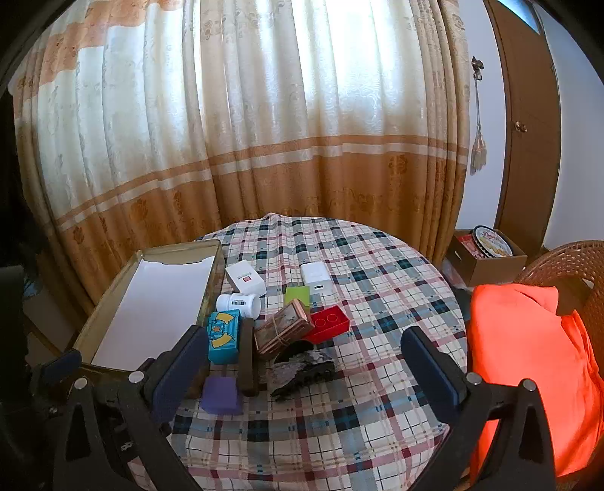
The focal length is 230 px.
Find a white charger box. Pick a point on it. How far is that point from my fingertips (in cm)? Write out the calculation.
Where the fingertips would meet: pixel (306, 324), depth ≈ 12.9 cm
White charger box: pixel (315, 275), depth ≈ 34.3 cm
Ahead = object depth − fingertip depth = 34.3 − 12.9 = 21.4 cm
Right of the fingertips ≈ 1.6 cm
Down from the fingertips ≈ -1.4 cm
Distance = √(ahead² + right² + down²) = √(21.4² + 1.6² + (-1.4)²) = 21.5 cm
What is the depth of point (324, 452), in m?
0.147
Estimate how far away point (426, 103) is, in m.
0.562
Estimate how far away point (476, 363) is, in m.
0.317
